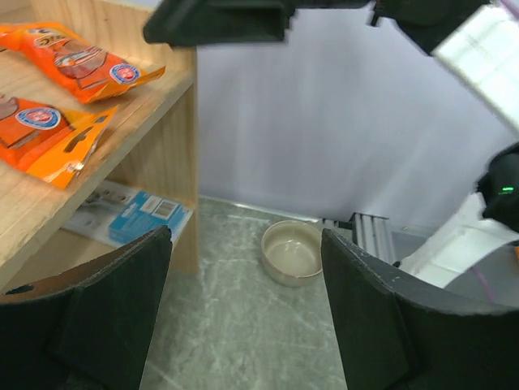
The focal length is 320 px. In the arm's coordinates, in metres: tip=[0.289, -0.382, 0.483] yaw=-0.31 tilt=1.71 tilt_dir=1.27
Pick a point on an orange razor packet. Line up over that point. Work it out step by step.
Orange razor packet: pixel (47, 141)
Going straight down, the gripper lands: below the image
Offset right in the image ≈ -0.133 m
Offset up in the image ≈ 0.079 m
Image right, in the arm's axes = (cos(yaw), sin(yaw)) = (cos(-0.31), sin(-0.31)) = (0.952, -0.305)
Image up, in the arm's axes = (-sin(yaw), cos(yaw)) = (0.305, 0.952)
Move = offset right × image right + offset up × image up = -0.133 × (0.952, -0.305) + 0.079 × (0.305, 0.952) = (-0.103, 0.116) m
Goal = tip + move = (0.289, -0.382) + (-0.103, 0.116) = (0.186, -0.266) m
Distance to move = √((-0.103)² + 0.116²) = 0.155 m
Lined up before the move (within 0.02 m)? 0.155 ≥ 0.02, so no
